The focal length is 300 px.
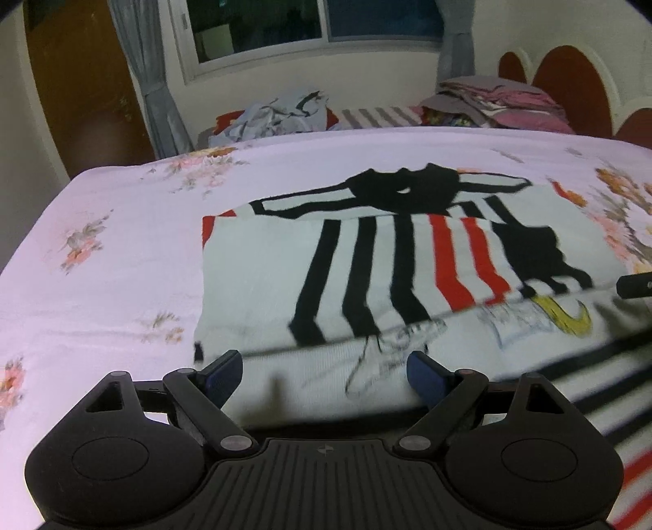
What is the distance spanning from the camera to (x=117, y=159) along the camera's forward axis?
1.596 meters

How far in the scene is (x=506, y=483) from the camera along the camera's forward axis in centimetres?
4.2

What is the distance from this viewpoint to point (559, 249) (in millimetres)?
252

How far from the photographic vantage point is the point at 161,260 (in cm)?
31.1

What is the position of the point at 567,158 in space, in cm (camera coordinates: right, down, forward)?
(47.8, -24.7, 42.3)

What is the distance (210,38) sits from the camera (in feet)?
4.219

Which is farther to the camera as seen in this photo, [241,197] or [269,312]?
[241,197]

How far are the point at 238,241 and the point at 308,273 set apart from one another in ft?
0.295

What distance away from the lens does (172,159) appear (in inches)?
20.26

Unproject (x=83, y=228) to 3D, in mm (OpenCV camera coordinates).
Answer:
(-398, -89, 378)

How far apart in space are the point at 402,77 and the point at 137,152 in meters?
1.758

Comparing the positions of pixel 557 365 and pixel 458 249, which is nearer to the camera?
pixel 557 365

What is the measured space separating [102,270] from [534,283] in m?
0.474

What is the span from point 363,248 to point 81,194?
58.1 cm

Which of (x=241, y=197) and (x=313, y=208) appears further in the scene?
(x=241, y=197)

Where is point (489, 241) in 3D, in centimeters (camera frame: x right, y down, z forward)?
(16.0, -4.1, 26.6)

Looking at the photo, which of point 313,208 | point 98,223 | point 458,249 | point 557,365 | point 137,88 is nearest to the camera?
point 557,365

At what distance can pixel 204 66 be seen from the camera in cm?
138.6

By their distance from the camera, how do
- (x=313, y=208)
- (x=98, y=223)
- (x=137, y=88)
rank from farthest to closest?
(x=137, y=88) → (x=98, y=223) → (x=313, y=208)

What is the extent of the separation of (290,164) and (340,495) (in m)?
0.454

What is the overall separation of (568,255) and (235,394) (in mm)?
339

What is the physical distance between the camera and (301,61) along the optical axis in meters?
1.428

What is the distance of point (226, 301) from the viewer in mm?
248
